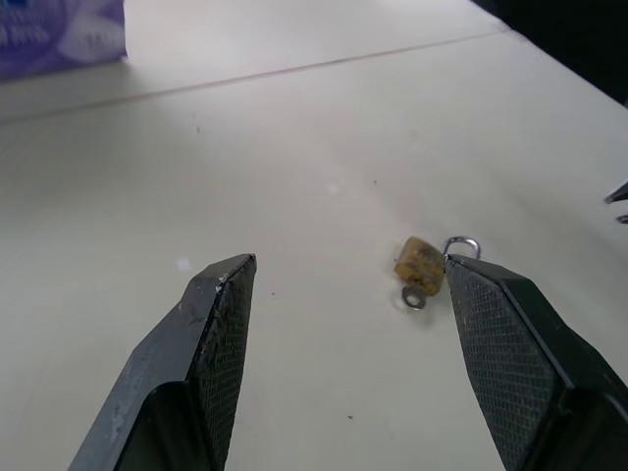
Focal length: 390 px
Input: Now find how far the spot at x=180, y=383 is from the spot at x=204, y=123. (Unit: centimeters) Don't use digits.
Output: Eighteen centimetres.
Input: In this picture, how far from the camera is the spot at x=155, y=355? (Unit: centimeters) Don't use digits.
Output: Six centimetres.
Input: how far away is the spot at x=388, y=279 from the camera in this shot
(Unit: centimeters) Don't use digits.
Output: Nineteen centimetres.
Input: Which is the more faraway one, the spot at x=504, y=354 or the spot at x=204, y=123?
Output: The spot at x=204, y=123.
